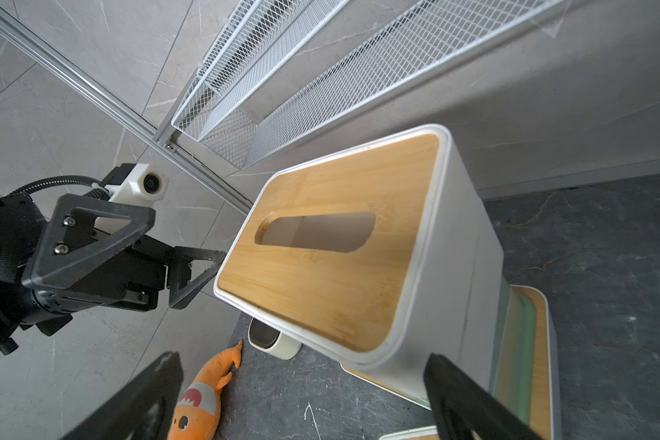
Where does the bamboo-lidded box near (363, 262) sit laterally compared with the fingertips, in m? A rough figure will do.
right by 0.03 meters

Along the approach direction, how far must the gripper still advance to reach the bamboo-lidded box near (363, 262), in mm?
40 millimeters

